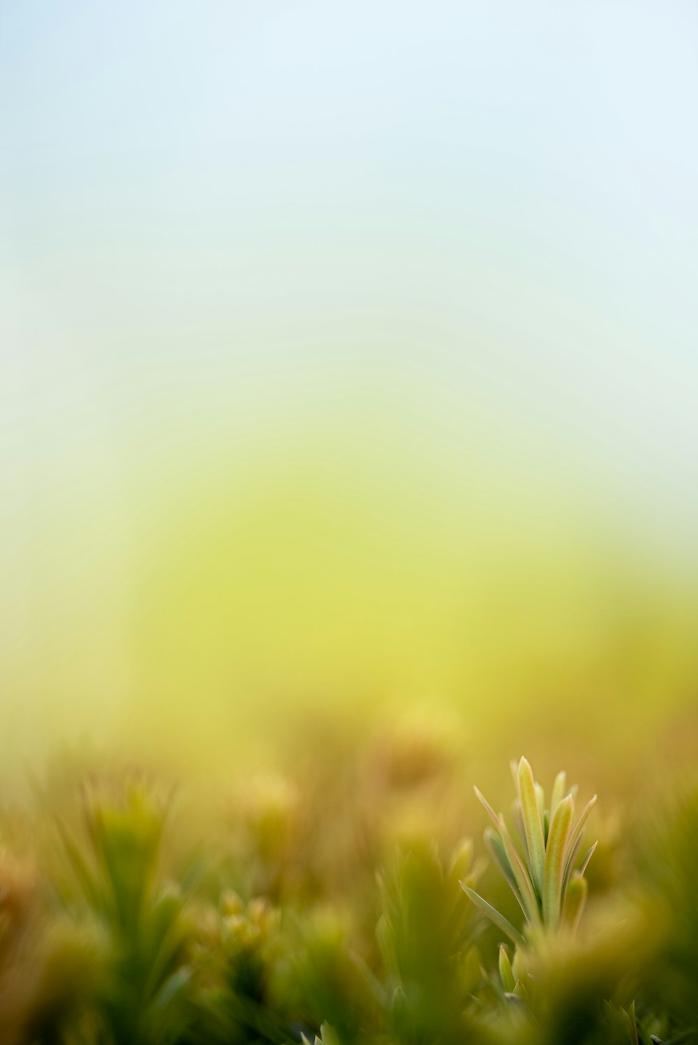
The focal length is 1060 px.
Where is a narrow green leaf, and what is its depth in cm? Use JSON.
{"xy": [532, 824], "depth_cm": 14.1}
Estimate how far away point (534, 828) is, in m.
0.141
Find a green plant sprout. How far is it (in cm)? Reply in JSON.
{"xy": [538, 856], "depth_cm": 14.1}
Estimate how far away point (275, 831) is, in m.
0.190
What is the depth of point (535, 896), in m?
0.142
